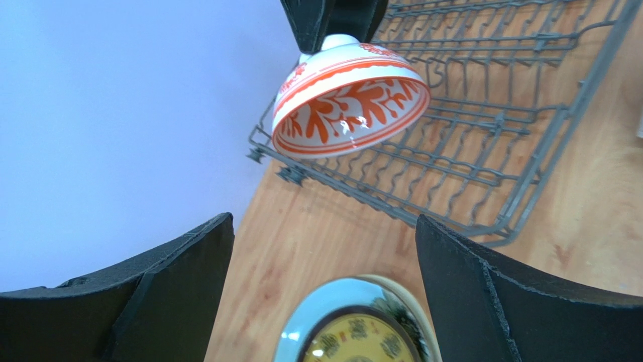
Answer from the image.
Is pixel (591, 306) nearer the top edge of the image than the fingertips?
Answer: no
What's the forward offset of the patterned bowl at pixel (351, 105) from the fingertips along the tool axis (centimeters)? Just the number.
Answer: 14.1
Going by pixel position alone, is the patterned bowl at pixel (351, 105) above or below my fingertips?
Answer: above
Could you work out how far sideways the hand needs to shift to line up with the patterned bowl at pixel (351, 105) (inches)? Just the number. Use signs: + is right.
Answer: 0.8
